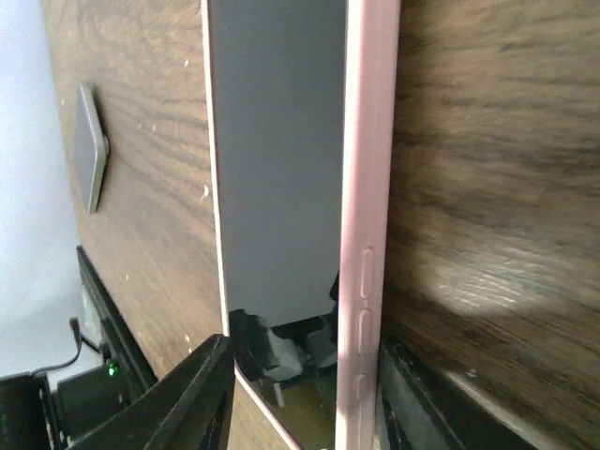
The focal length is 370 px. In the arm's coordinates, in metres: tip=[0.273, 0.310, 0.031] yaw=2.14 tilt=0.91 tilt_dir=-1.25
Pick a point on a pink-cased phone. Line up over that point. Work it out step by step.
Pink-cased phone: at (373, 21)
Spot straight below the gripper: (309, 354)
Offset right in the image ≈ 0.021 m
Offset up in the image ≈ 0.075 m
Image right, in the arm's axes = (cos(yaw), sin(yaw)) = (cos(2.14), sin(2.14)) = (-0.539, 0.842)
Image up, in the arm's axes = (-sin(yaw), cos(yaw)) = (-0.842, -0.539)
Move = offset right × image right + offset up × image up = 0.021 × (-0.539, 0.842) + 0.075 × (-0.842, -0.539) = (-0.074, -0.023) m
Target = tip + move = (0.273, 0.310) + (-0.074, -0.023) = (0.199, 0.287) m
Length of the move = √((-0.074)² + (-0.023)²) = 0.077 m
Lined up before the move (within 0.02 m)? 0.077 ≥ 0.02, so no
